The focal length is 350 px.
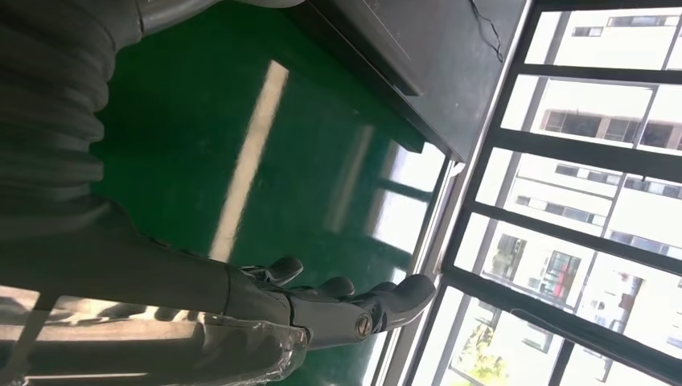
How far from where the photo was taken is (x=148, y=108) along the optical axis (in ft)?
0.900

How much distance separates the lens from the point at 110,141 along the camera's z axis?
0.852ft

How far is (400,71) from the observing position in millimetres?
404

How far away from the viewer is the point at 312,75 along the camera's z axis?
405 millimetres

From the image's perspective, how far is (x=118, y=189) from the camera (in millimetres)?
272

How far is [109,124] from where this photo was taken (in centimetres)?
25.5
